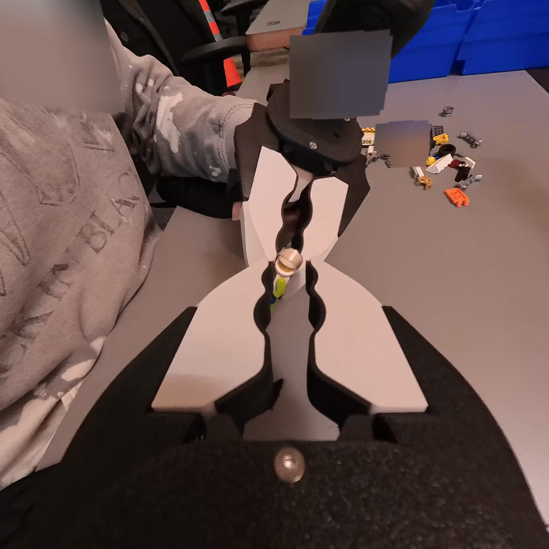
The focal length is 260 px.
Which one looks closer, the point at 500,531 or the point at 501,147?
the point at 500,531

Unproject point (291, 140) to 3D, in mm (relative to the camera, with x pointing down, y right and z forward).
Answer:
(-87, 12, 172)

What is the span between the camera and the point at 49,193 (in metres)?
0.24

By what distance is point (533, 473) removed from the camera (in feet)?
0.50

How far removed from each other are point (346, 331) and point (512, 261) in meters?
0.26

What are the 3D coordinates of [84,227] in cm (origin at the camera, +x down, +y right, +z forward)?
(-4.5, -18.1, 26.8)

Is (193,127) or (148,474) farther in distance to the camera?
(193,127)

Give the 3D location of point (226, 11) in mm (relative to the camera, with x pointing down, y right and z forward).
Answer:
(-1030, -180, 1067)

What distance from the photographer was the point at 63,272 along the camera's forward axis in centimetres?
25.0

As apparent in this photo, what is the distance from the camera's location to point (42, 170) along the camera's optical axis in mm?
234

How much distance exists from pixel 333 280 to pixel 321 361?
0.138 ft

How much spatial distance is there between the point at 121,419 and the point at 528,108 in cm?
60.3

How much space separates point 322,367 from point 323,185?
0.14 meters

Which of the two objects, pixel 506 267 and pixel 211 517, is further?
pixel 506 267

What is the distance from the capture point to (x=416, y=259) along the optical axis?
0.861ft

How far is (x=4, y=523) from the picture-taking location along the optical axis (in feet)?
0.59

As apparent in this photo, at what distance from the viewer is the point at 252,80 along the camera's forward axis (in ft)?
2.11

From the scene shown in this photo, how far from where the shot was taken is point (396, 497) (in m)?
0.04

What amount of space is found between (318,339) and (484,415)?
4.4cm

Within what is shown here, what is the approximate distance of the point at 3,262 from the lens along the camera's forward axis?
0.672 ft

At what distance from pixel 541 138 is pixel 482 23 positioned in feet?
0.77

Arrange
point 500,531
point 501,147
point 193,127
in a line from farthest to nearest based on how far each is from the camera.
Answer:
point 501,147, point 193,127, point 500,531

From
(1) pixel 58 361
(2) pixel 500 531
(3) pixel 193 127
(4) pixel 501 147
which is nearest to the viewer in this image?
(2) pixel 500 531
